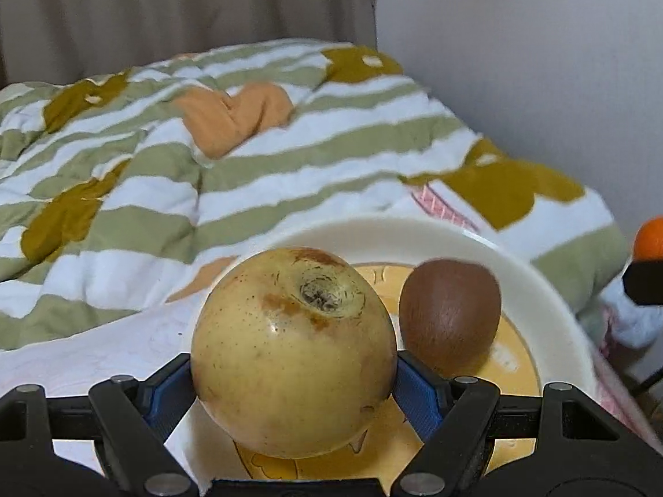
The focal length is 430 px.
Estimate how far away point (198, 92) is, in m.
0.760
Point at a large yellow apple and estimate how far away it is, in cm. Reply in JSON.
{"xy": [293, 338], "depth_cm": 11.3}
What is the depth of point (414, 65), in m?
1.036
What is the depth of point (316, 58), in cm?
90.2
